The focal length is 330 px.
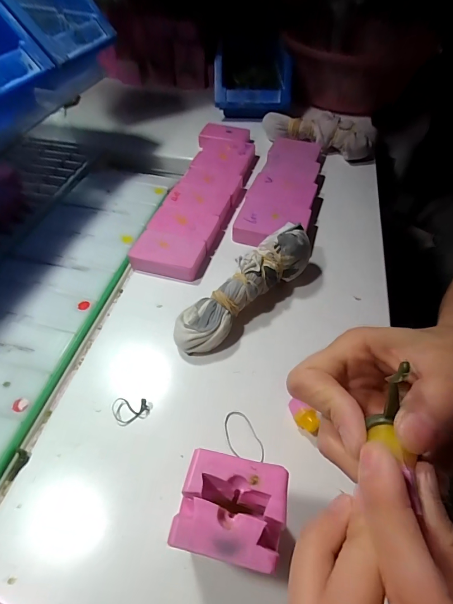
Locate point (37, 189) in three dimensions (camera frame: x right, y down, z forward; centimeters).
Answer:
(-23.9, -14.2, 43.7)

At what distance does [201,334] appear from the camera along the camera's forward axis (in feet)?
0.878

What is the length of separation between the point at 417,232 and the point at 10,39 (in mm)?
748

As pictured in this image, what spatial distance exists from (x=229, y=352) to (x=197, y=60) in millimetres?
609

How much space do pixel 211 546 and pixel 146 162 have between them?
49.9 cm

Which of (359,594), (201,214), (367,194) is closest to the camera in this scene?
(359,594)

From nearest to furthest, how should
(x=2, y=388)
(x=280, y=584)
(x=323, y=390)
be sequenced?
1. (x=323, y=390)
2. (x=280, y=584)
3. (x=2, y=388)

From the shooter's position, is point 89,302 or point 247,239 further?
point 247,239

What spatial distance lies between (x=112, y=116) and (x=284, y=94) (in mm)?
300

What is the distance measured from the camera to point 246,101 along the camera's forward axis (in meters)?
0.547

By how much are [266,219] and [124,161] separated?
0.273 meters

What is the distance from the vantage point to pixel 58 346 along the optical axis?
0.916ft

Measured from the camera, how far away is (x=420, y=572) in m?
0.085

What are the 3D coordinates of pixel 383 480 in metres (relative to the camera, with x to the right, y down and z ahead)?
(0.052, 0.058, 0.105)

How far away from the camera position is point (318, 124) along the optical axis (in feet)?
1.589

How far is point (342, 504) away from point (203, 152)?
460mm

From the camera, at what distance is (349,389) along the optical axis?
162 millimetres

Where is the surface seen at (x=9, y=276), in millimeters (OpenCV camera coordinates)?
(-207, -24, 327)

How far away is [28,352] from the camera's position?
27.3 cm

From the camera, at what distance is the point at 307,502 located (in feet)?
0.689

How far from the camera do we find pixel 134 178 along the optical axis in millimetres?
452

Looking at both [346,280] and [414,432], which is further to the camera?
[346,280]

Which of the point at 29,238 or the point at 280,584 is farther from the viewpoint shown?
the point at 29,238
